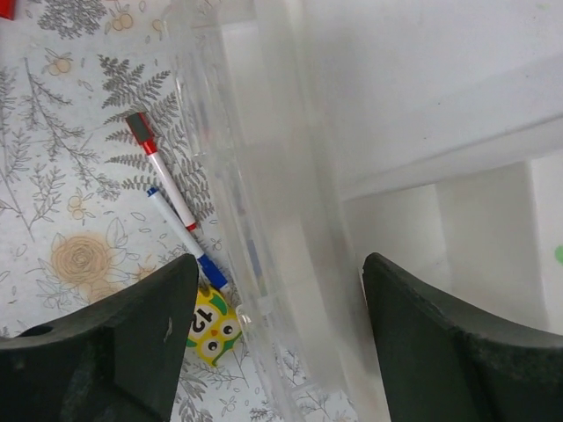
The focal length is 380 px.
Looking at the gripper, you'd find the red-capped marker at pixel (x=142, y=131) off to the left in this shot.
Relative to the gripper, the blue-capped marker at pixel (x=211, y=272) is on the left.
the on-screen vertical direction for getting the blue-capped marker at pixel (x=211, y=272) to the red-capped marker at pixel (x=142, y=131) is up
